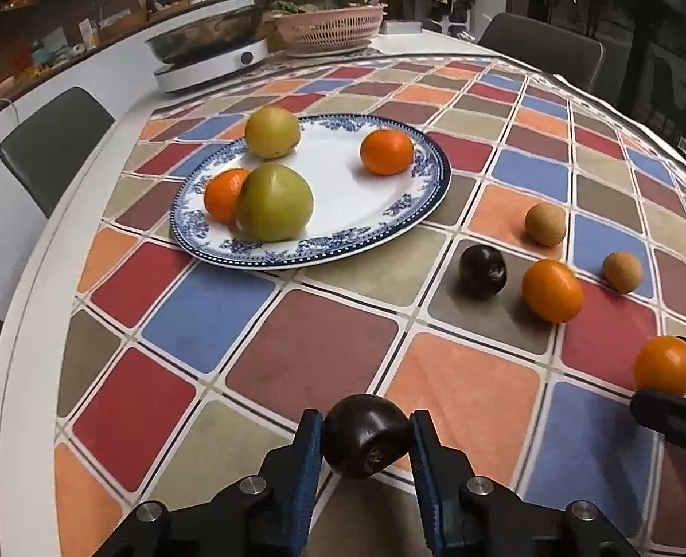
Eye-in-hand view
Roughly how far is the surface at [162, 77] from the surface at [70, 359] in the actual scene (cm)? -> They're about 62 cm apart.
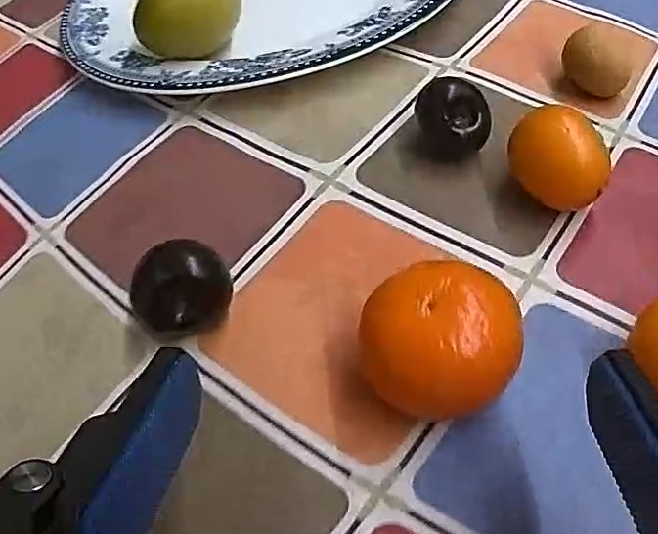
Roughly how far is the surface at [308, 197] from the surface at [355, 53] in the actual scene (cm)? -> They're about 6 cm apart.
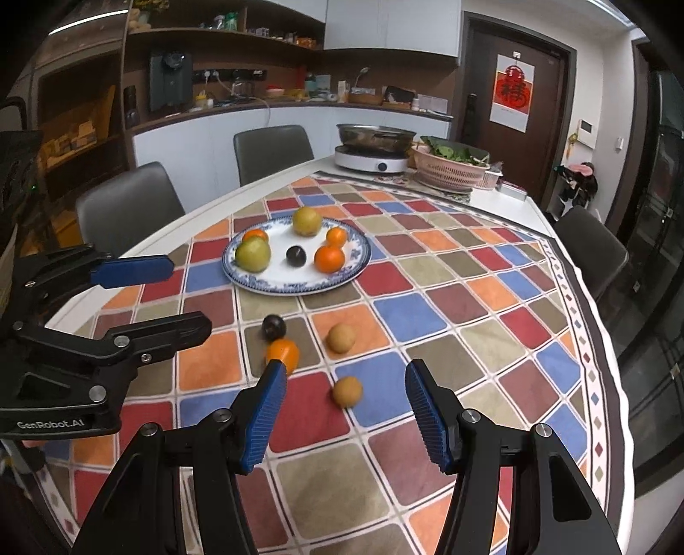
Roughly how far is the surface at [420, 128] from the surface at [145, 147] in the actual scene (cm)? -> They're about 165 cm apart.
